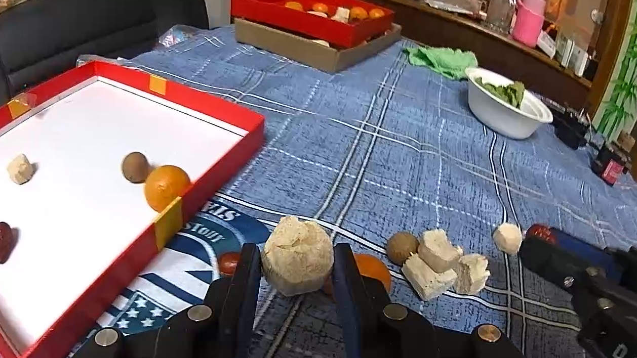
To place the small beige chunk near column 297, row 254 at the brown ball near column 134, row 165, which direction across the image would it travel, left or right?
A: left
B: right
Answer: A: left
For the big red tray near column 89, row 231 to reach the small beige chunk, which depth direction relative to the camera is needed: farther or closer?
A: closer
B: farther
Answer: A: closer
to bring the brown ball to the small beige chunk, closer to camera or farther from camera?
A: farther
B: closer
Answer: B: closer
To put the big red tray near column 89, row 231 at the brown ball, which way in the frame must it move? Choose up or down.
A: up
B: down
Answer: A: up
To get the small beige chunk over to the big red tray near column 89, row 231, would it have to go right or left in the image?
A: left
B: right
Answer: A: left
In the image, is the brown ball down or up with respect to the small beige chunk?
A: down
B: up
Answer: B: up
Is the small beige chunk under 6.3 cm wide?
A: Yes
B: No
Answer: A: Yes
